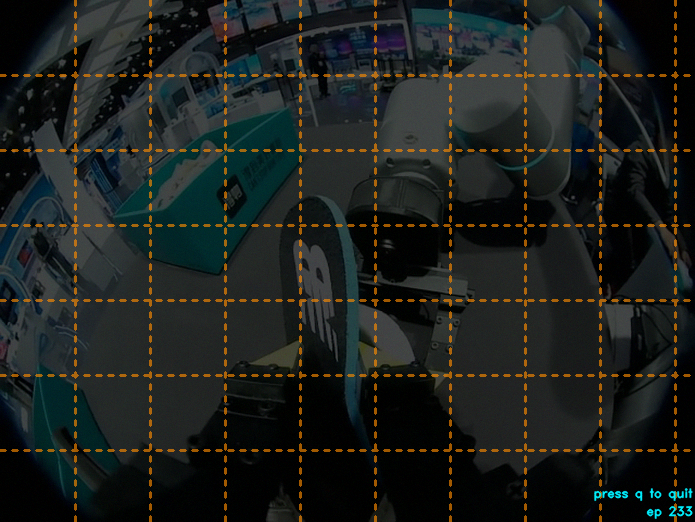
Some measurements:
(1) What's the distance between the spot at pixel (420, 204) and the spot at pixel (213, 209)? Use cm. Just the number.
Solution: 29.2
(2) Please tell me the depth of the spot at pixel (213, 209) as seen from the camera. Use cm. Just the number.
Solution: 29.8
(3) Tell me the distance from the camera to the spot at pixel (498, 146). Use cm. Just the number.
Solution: 16.7
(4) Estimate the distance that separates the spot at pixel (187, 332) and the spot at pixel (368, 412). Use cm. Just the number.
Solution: 30.9
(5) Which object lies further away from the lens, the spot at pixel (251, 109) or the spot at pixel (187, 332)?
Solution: spot at pixel (251, 109)
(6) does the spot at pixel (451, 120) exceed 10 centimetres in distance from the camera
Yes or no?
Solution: yes
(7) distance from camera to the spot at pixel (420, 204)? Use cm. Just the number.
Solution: 12.9
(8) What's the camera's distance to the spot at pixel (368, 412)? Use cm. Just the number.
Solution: 6.8
